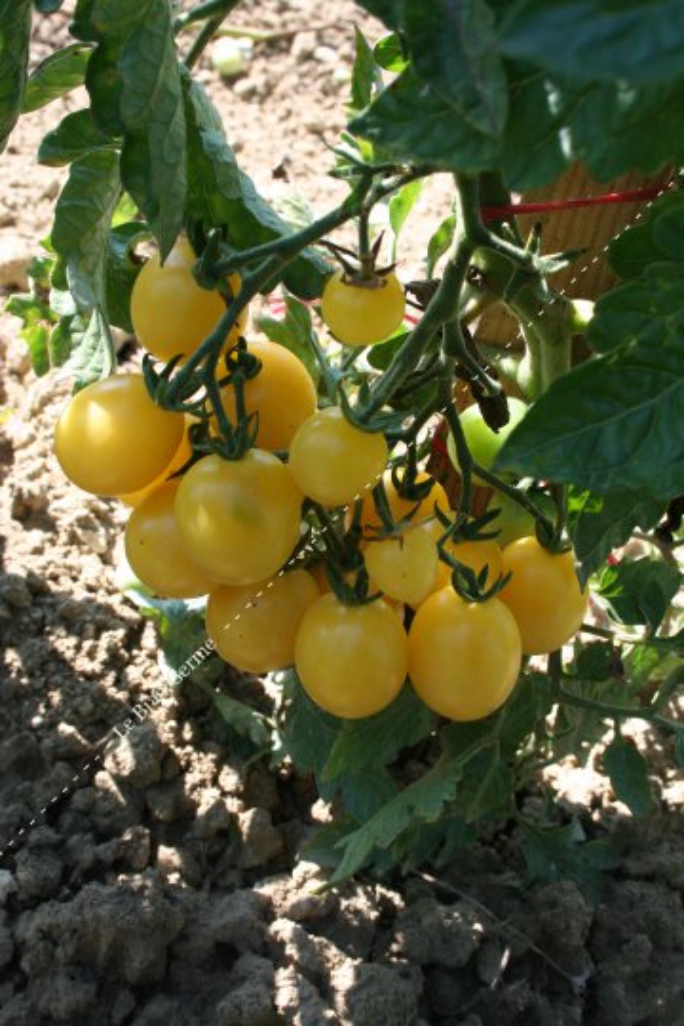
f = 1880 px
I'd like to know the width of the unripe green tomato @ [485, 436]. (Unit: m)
approximately 0.026 meters
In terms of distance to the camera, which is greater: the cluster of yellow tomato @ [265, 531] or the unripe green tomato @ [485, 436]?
the unripe green tomato
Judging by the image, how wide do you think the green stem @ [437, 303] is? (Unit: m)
approximately 0.007 meters
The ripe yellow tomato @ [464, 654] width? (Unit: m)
approximately 0.030 meters
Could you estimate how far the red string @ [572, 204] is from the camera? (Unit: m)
approximately 0.522 meters
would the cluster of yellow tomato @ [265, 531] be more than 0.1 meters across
yes
